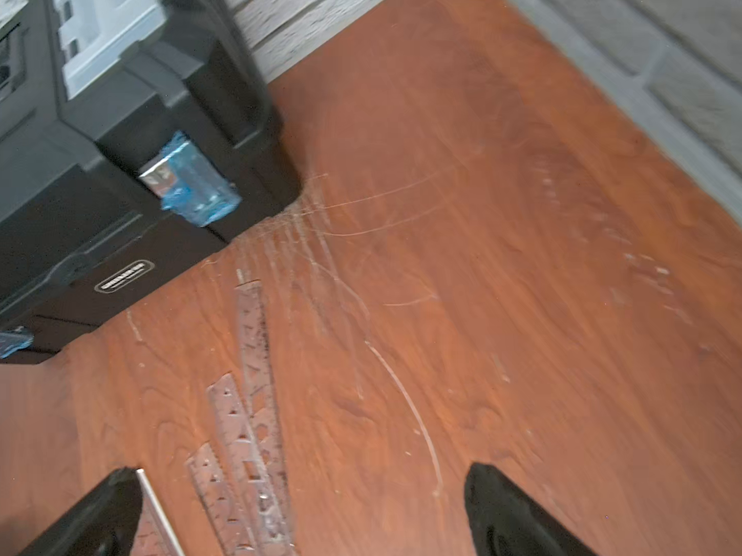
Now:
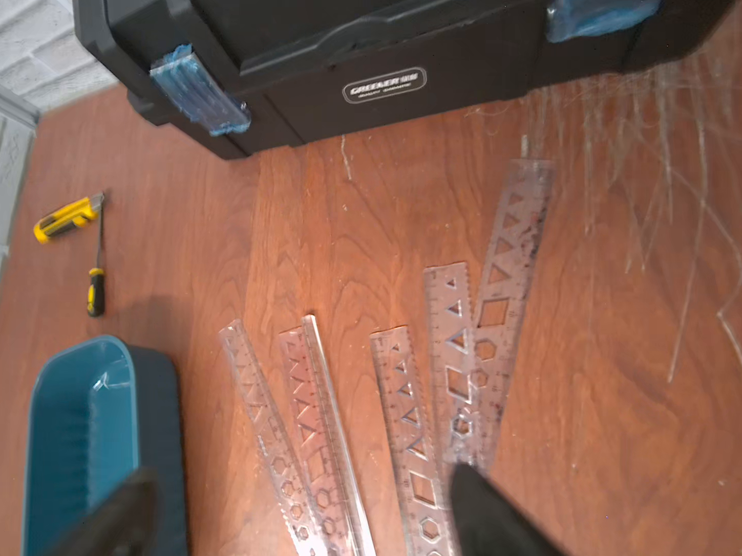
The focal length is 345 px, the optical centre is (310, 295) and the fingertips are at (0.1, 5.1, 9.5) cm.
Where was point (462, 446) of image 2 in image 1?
[270, 521]
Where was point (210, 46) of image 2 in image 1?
out of view
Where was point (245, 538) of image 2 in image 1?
out of view
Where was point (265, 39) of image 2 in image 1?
[5, 288]
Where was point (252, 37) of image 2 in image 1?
out of view
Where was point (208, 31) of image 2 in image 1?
out of view
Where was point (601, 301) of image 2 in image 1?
[312, 362]
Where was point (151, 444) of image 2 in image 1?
out of view
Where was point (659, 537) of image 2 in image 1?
[396, 514]
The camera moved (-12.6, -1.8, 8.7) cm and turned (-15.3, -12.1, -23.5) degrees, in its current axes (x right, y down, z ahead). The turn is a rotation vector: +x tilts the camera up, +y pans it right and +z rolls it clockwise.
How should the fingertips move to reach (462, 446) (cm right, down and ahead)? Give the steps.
Match in image 1: (270, 521)
Lens distortion: small
Without the rotation = (270, 521) rotated by (15.3, 12.1, 23.5) degrees = (284, 390)
Disparity in x = 284 − 462 = -178 px
Pixels from centre = 284 − 310 = -26 px
Depth = (focal length × move right − pixels from centre × move ahead) / disparity = (345 × (-12.6) − (-26) × 8.7) / (-178) = (-4347 − (-226.2)) / (-178) = -4120.8 / (-178) = 23.2 cm
Right of the camera ≈ 10.2 cm
Down from the camera ≈ 9.5 cm
From the fingertips = (right, down, depth) − fingertips = (10.2, 9.5, 23.2) − (0.1, 5.1, 9.5) = (10.1, 4.4, 13.7) cm
Would the fingertips close on that exact spot? no
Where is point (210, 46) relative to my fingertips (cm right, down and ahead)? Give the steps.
Match in image 1: out of view, so can't triangulate
Depth ≈ 22.2 cm
Right of the camera ≈ -6.4 cm
Down from the camera ≈ -15.0 cm
From the fingertips = (right, down, depth) − fingertips = (-6.4, -15.0, 22.2) − (0.1, 5.1, 9.5) = (-6.5, -20.1, 12.7) cm
Would the fingertips close on that exact spot? no
